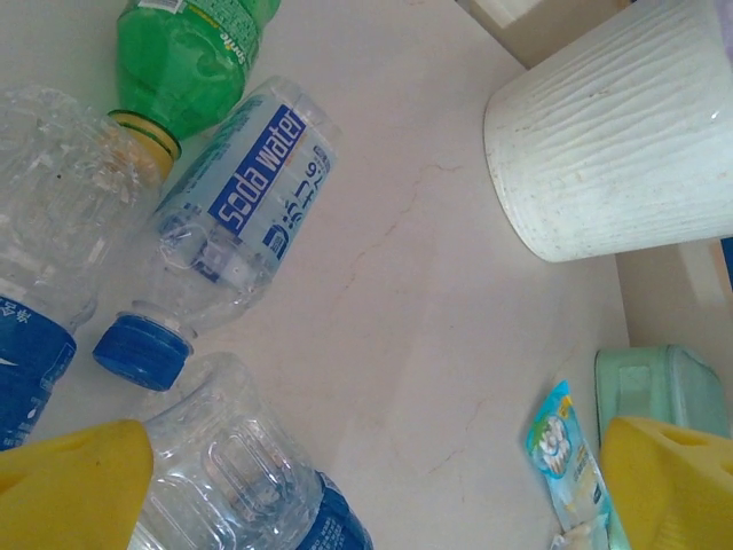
the green bottle is the destination; in depth from the camera, the blue label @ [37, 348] goes farther
the on-screen vertical direction for getting the blue label to the green bottle is up
For the green bottle to get to the blue label, it must be dragged across the image to the left.
the on-screen vertical direction for getting the blue cap @ [139, 350] to the green bottle is up
Side of the blue cap @ [139, 350] the gripper is on (as seen in the image): right
